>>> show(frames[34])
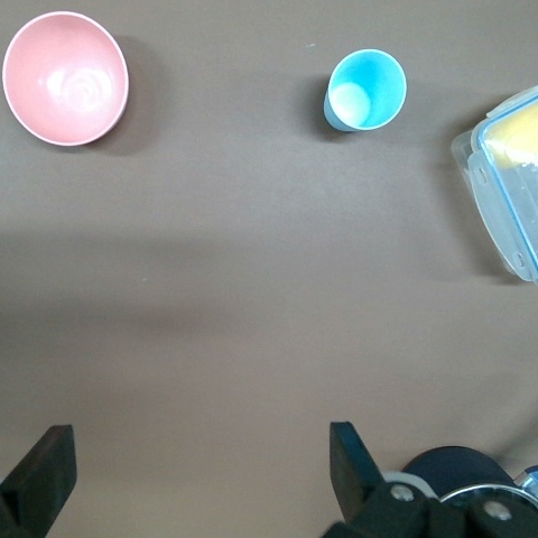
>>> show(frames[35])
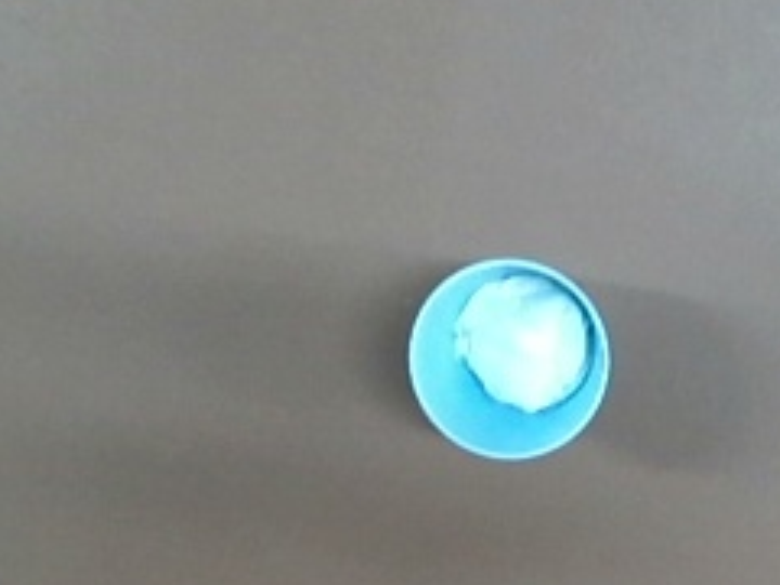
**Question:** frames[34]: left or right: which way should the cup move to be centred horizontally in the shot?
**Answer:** left

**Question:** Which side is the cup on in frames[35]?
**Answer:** right

